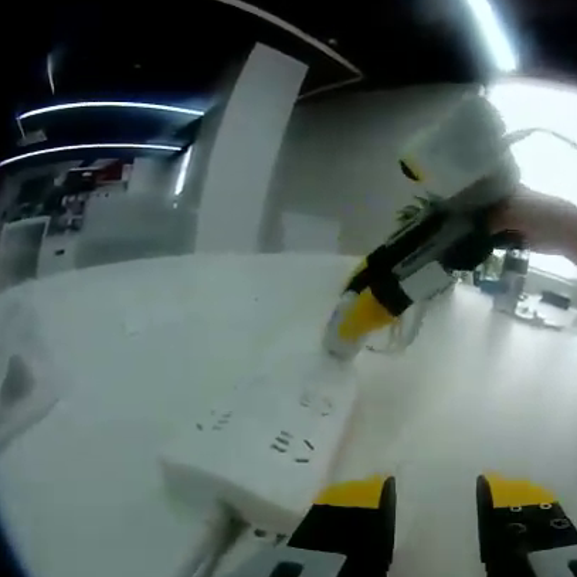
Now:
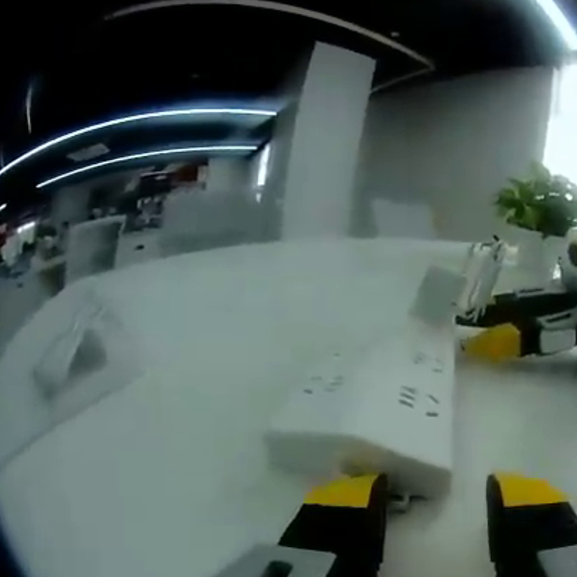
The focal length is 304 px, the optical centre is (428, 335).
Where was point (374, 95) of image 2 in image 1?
[300, 102]
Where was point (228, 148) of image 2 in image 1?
[154, 147]
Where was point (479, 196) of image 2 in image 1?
[388, 213]
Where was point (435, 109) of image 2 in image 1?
[358, 122]
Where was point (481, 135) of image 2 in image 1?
[399, 150]
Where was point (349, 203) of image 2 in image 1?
[262, 214]
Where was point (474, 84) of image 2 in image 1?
[400, 98]
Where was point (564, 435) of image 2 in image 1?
[461, 457]
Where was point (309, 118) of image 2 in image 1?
[234, 122]
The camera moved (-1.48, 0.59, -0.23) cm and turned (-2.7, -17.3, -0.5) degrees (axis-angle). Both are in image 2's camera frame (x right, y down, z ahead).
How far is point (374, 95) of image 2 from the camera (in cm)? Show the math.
Same point in image 1: (300, 102)
Lens distortion: too large to triangulate
Depth by eye ≈ 242.1 cm
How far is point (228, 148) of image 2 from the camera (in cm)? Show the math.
Same point in image 1: (154, 147)
Lens distortion: too large to triangulate
Depth by eye ≈ 265.7 cm
